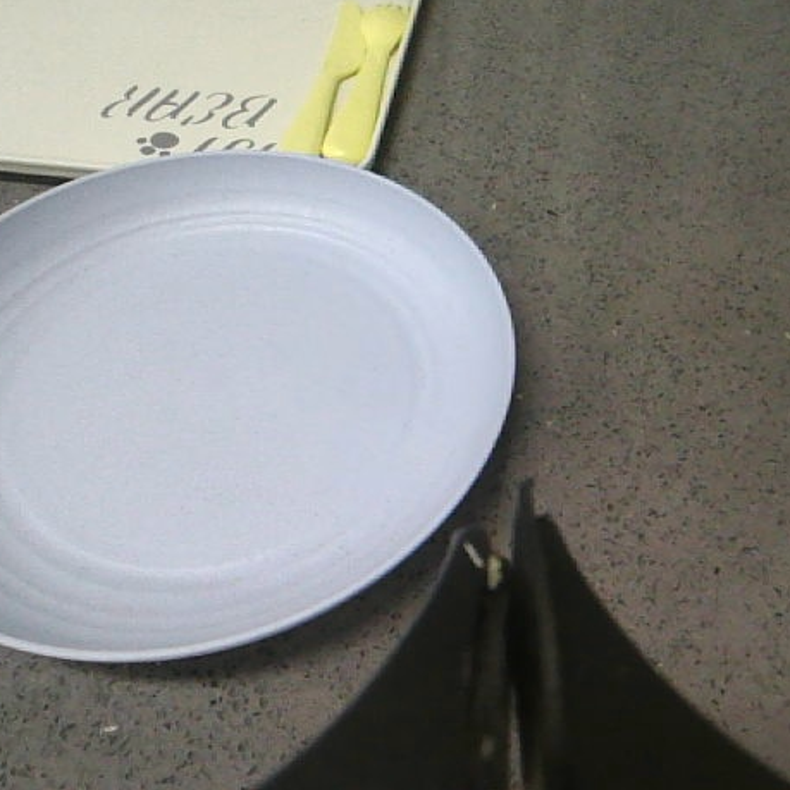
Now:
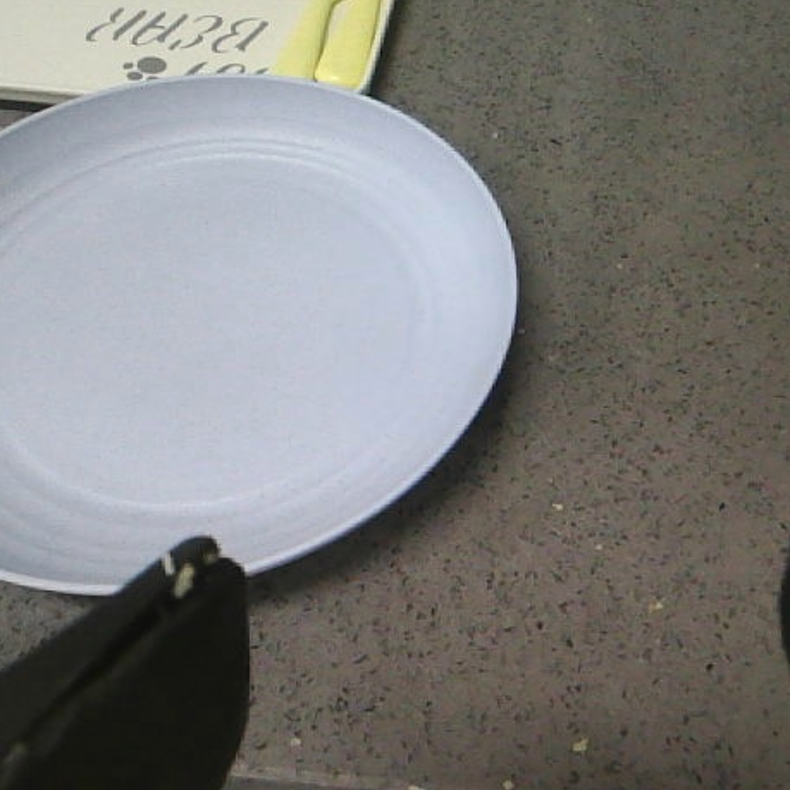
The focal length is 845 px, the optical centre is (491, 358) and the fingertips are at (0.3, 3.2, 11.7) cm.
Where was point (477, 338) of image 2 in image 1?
[476, 404]
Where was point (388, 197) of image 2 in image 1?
[390, 266]
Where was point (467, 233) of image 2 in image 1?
[466, 301]
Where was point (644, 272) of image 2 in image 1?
[638, 339]
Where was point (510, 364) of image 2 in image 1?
[508, 429]
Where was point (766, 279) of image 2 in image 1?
[757, 345]
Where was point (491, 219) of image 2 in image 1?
[489, 288]
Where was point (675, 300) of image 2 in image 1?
[668, 365]
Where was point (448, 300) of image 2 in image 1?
[448, 366]
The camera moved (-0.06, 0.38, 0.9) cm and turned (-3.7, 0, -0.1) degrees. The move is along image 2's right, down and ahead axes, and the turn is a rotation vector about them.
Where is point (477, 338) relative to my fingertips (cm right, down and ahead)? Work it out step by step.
Match in image 1: (476, 404)
Lens distortion: small
Without the rotation = (476, 404) rotated by (3.7, 0, 0.1) degrees = (476, 349)
Parallax in y = 349 − 338 = 11 px
Pixels from centre = 349 − 358 = -9 px
Depth = (focal length × move down − pixels from centre × move ahead) ÷ parallax = (845 × 0.38 − (-9) × 0.9) ÷ 11 = (321.1 − (-8.1)) ÷ 11 = 329.2 ÷ 11 = 29.9 cm
Right of the camera = (x − centre x) × depth ÷ focal length = (477 − 491) × 29.9 ÷ 845 = -0.5 cm
Down from the camera = (y − centre y) × depth ÷ focal length = (338 − 358) × 29.9 ÷ 845 = -0.7 cm
Offset = (right, down, depth) − fingertips = (-0.5, -0.7, 29.9) − (0.3, 3.2, 11.7) = (-0.8, -3.9, 18.2) cm
Between the fingers? no
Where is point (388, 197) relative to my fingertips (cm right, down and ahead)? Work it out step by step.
Match in image 1: (390, 266)
Lens distortion: small
Without the rotation = (390, 266) rotated by (3.7, 0, 0.1) degrees = (389, 210)
Parallax in y = 210 − 197 = 13 px
Pixels from centre = 210 − 358 = -148 px
Depth = (focal length × move down − pixels from centre × move ahead) ÷ parallax = (845 × 0.38 − (-148) × 0.9) ÷ 13 = (321.1 − (-133.2)) ÷ 13 = 454.3 ÷ 13 = 34.9 cm
Right of the camera = (x − centre x) × depth ÷ focal length = (388 − 491) × 34.9 ÷ 845 = -4.3 cm
Down from the camera = (y − centre y) × depth ÷ focal length = (197 − 358) × 34.9 ÷ 845 = -6.6 cm
Offset = (right, down, depth) − fingertips = (-4.3, -6.6, 34.9) − (0.3, 3.2, 11.7) = (-4.6, -9.8, 23.2) cm
Between the fingers? no
